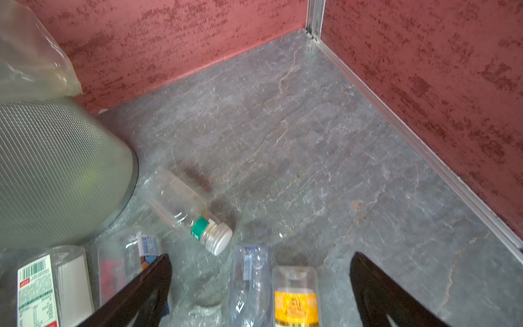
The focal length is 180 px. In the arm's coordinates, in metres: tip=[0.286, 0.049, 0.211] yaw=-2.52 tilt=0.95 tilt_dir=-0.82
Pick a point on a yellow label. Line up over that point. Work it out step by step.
Yellow label: pixel (295, 307)
Spot straight below the gripper: (281, 260)
Gap right in the picture ≈ 0.015 m
Gap up in the picture ≈ -0.044 m
Picture right, in the arm's axes = (cos(yaw), sin(yaw)) = (cos(-2.52), sin(-2.52)) = (-0.813, -0.582)
Picture up, in the arm's axes = (-sin(yaw), cos(yaw)) = (0.582, -0.813)
Move = gap right · picture right + gap up · picture up = 0.015 · (-0.813, -0.582) + (-0.044) · (0.582, -0.813) = (-0.038, 0.027) m
Goal = tip + move = (0.286, 0.049) + (-0.038, 0.027) = (0.248, 0.076) m
Length of the move = √((-0.038)² + 0.027²) = 0.047 m
Lined up before moving (within 0.02 m)? 0.047 ≥ 0.02, so no
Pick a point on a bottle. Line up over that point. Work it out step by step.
Bottle: pixel (197, 221)
Spot straight below the gripper: (281, 260)
Gap right in the picture ≈ -0.117 m
Gap up in the picture ≈ 0.048 m
Picture right, in the arm's axes = (cos(yaw), sin(yaw)) = (cos(-2.52), sin(-2.52)) = (-0.813, -0.582)
Picture up, in the arm's axes = (-sin(yaw), cos(yaw)) = (0.582, -0.813)
Move = gap right · picture right + gap up · picture up = -0.117 · (-0.813, -0.582) + 0.048 · (0.582, -0.813) = (0.123, 0.029) m
Goal = tip + move = (0.286, 0.049) + (0.123, 0.029) = (0.409, 0.078) m
Length of the move = √(0.123² + 0.029²) = 0.126 m
Lined up before moving (within 0.02 m)? 0.126 ≥ 0.02, so no
